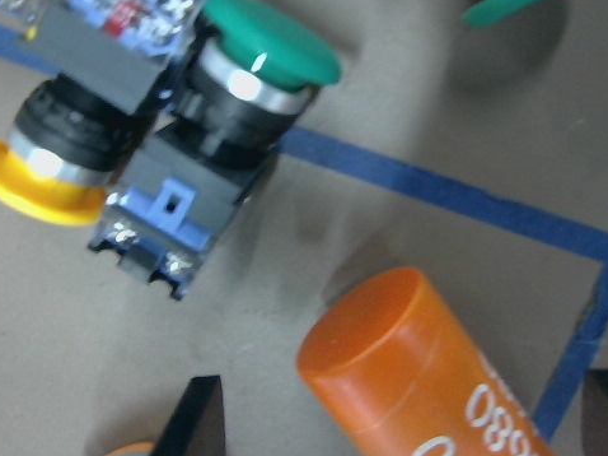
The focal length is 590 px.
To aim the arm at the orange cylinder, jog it 0.1 inches to the left and 0.3 inches up.
